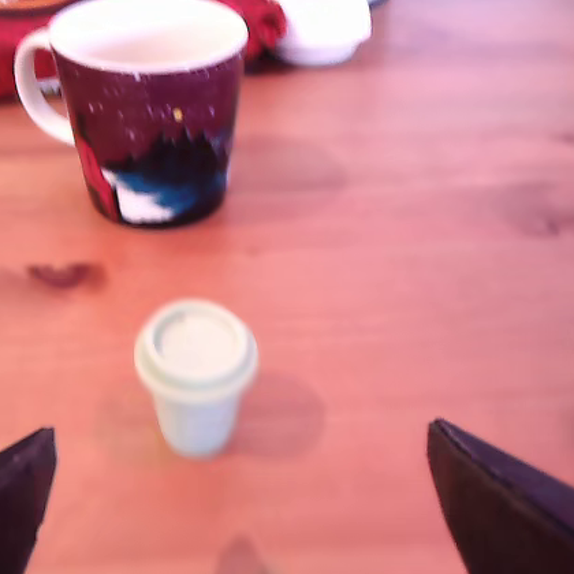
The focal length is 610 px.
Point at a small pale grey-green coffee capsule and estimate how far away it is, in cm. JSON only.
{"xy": [196, 373], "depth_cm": 17.5}
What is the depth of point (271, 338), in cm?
24.4
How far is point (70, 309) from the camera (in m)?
0.253
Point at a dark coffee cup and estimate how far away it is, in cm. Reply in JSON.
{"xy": [146, 103], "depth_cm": 23.9}
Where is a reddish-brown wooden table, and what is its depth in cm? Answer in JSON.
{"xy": [429, 248], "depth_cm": 28.6}
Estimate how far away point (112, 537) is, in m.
0.184
